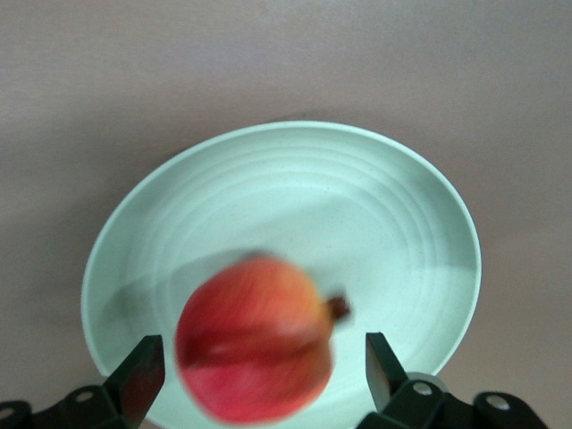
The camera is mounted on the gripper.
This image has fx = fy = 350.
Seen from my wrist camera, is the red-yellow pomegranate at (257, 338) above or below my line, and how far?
Shift 0.7 centimetres up to line up.

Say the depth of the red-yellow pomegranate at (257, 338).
About 15.3 centimetres.

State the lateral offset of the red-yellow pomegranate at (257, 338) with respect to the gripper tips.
My estimate is 0.3 centimetres left.

